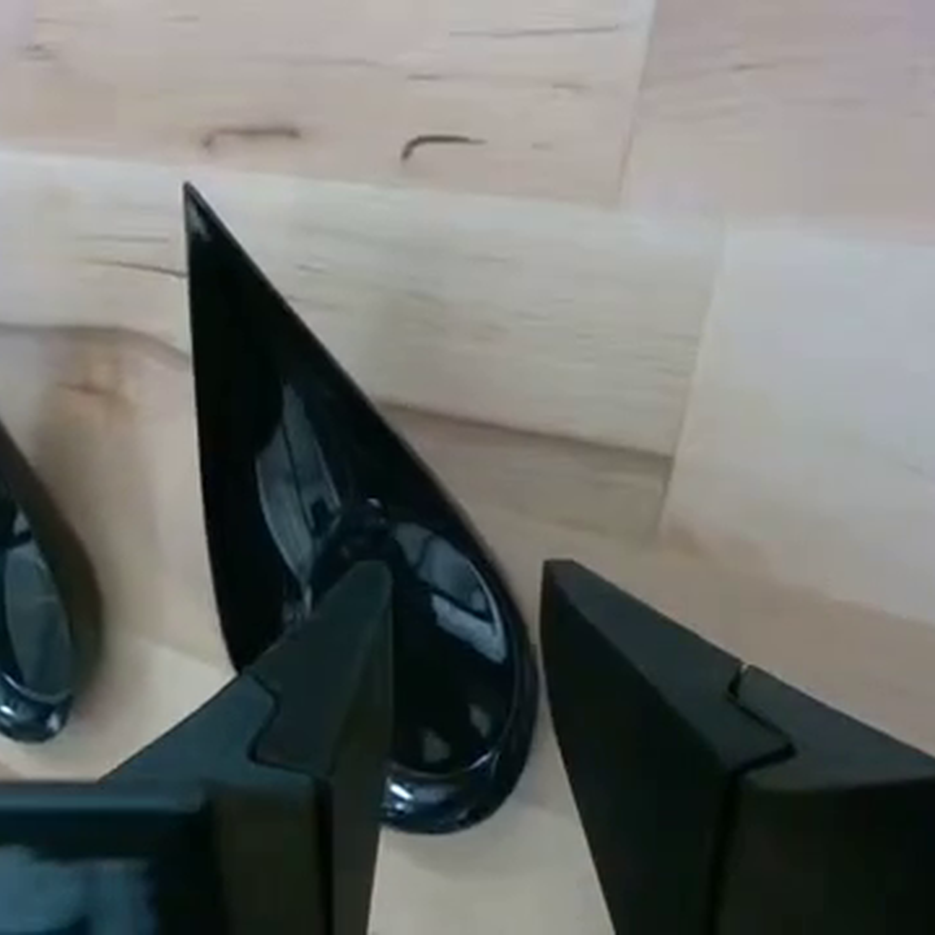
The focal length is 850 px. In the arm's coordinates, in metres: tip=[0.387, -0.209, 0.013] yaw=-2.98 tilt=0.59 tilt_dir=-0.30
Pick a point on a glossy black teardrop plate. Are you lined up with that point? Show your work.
Glossy black teardrop plate: pixel (323, 494)
Spot straight below the gripper: (504, 594)
Gap right in the picture ≈ -0.024 m
Gap up in the picture ≈ 0.012 m
Picture right, in the arm's axes = (cos(yaw), sin(yaw)) = (cos(-2.98), sin(-2.98)) = (-0.987, -0.161)
Picture up, in the arm's axes = (-sin(yaw), cos(yaw)) = (0.161, -0.987)
Move = gap right * picture right + gap up * picture up = -0.024 * (-0.987, -0.161) + 0.012 * (0.161, -0.987) = (0.026, -0.008) m
New position = tip + move = (0.387, -0.209) + (0.026, -0.008) = (0.413, -0.217) m
Length of the move = sqrt(0.026^2 + (-0.008)^2) = 0.027 m
Lined up (within 0.02 m)? 0.027 >= 0.02, so no
